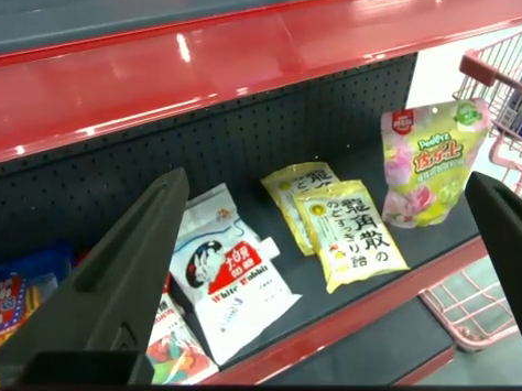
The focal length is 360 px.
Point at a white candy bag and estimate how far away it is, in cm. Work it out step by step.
Position in the image: (228, 279)
Endpoints: (184, 292), (276, 247)
Size in the image = √((276 − 184)² + (292 − 247)²) = 102 px
Actual size ≈ 14.5 cm
Depth = focal length × actual size / size in the image = 360 × 14.5 / 102 = 51.2 cm
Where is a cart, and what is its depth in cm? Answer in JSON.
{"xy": [465, 301], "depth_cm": 101.1}
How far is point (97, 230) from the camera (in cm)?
57.6
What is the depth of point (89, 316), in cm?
7.3
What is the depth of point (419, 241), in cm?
59.6
